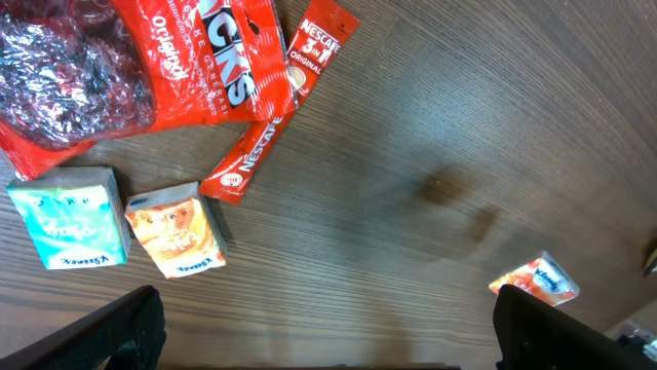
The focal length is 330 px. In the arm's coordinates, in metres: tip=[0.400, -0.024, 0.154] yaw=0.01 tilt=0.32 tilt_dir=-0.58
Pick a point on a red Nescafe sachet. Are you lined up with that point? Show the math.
Red Nescafe sachet: at (277, 103)
Where the gripper would land: (266, 104)
Error right in the picture ≈ 0.007 m
Error up in the picture ≈ 0.000 m
Picture right, in the arm's axes = (cos(yaw), sin(yaw)) = (cos(0.01), sin(0.01)) = (1.000, 0.010)
Picture up, in the arm's axes = (-sin(yaw), cos(yaw)) = (-0.010, 1.000)
Move = error right × picture right + error up × picture up = 0.007 × (1.000, 0.010) + 0.000 × (-0.010, 1.000) = (0.007, 0.000) m
New position = tip + move = (0.400, -0.024) + (0.007, 0.000) = (0.407, -0.024) m
Length of the move = √(0.007² + 0.000²) = 0.007 m
Lined up (within 0.02 m)? 0.007 < 0.02, so yes
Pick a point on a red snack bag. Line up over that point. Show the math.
Red snack bag: at (185, 62)
Where the gripper would land: (266, 104)
Error right in the picture ≈ -0.039 m
Error up in the picture ≈ 0.034 m
Picture right, in the arm's axes = (cos(yaw), sin(yaw)) = (cos(0.01), sin(0.01)) = (1.000, 0.010)
Picture up, in the arm's axes = (-sin(yaw), cos(yaw)) = (-0.010, 1.000)
Move = error right × picture right + error up × picture up = -0.039 × (1.000, 0.010) + 0.034 × (-0.010, 1.000) = (-0.039, 0.034) m
New position = tip + move = (0.400, -0.024) + (-0.039, 0.034) = (0.361, 0.010) m
Length of the move = √((-0.039)² + 0.034²) = 0.052 m
Lined up already (within 0.02 m)? 0.052 ≥ 0.02, so no
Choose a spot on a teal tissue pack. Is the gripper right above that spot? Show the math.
Teal tissue pack: at (70, 218)
Where the gripper would land: (266, 104)
Error right in the picture ≈ -0.132 m
Error up in the picture ≈ -0.060 m
Picture right, in the arm's axes = (cos(yaw), sin(yaw)) = (cos(0.01), sin(0.01)) = (1.000, 0.010)
Picture up, in the arm's axes = (-sin(yaw), cos(yaw)) = (-0.010, 1.000)
Move = error right × picture right + error up × picture up = -0.132 × (1.000, 0.010) + (-0.060) × (-0.010, 1.000) = (-0.131, -0.061) m
New position = tip + move = (0.400, -0.024) + (-0.131, -0.061) = (0.269, -0.085) m
Length of the move = √((-0.131)² + (-0.061)²) = 0.145 m
Lined up (within 0.02 m)? 0.145 ≥ 0.02, so no
